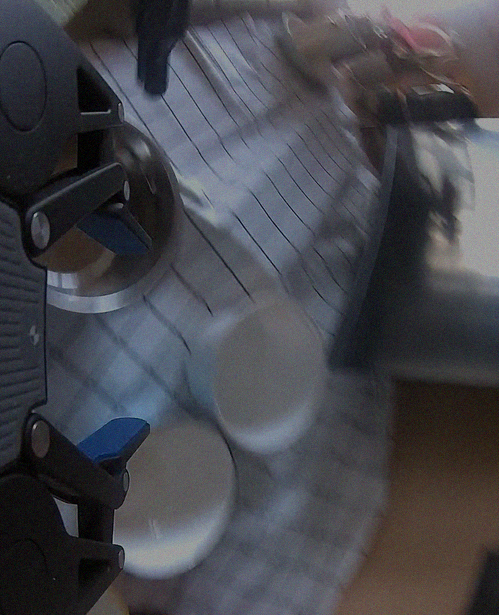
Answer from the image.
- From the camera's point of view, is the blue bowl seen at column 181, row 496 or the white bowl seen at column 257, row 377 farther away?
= white bowl
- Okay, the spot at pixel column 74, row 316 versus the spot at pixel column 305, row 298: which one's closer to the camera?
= spot at pixel column 74, row 316
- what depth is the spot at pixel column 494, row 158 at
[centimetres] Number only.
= 53.9
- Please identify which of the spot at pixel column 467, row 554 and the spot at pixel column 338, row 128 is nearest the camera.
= spot at pixel column 467, row 554
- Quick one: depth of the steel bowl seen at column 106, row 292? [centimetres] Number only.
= 25.4
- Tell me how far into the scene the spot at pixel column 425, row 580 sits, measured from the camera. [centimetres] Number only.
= 24.5
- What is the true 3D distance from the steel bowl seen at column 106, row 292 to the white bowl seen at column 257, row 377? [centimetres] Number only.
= 18.6
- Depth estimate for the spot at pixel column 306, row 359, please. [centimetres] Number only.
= 37.3
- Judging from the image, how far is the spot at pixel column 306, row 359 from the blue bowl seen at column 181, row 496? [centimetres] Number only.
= 18.8
